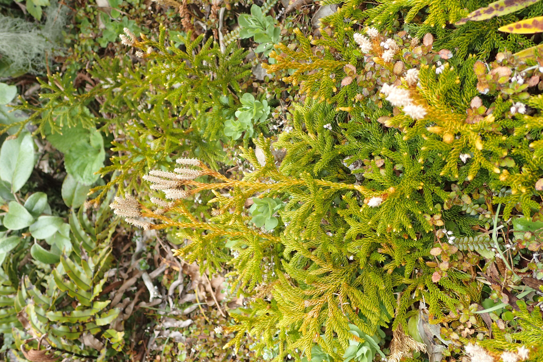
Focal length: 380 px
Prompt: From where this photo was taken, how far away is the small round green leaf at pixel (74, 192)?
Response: 0.443 m

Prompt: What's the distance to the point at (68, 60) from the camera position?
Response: 0.437 m

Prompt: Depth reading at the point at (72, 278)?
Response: 0.398 m

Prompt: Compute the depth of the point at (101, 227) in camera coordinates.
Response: 0.425 m

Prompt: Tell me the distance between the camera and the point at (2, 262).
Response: 0.432 m

